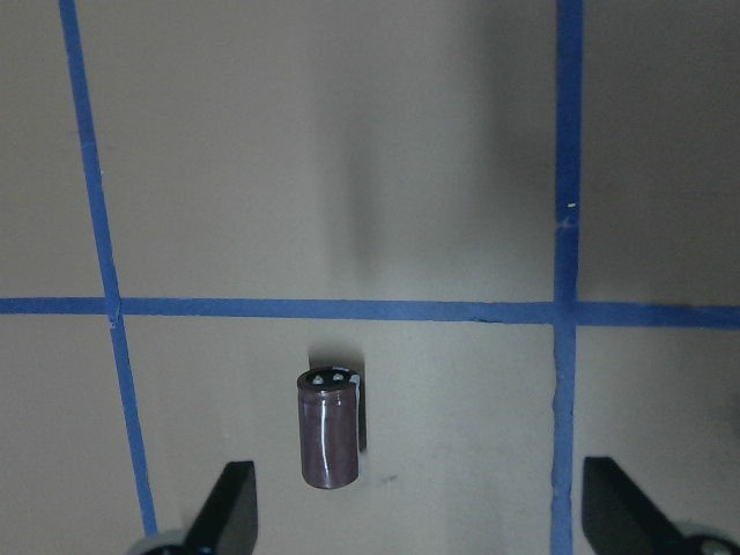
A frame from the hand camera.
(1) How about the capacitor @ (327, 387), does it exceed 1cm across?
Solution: Yes.
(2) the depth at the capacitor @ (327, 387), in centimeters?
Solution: About 24.5cm.
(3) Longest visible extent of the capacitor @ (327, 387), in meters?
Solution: About 0.057m.
